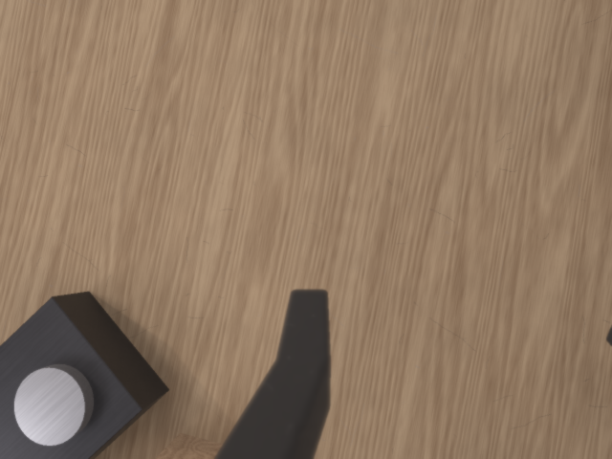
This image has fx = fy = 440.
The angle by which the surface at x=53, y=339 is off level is 0 degrees.
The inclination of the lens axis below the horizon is 83 degrees.
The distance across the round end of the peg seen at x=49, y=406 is 4.0 cm.
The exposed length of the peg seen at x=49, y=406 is 0.8 cm.
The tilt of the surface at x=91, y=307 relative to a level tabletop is 90 degrees.
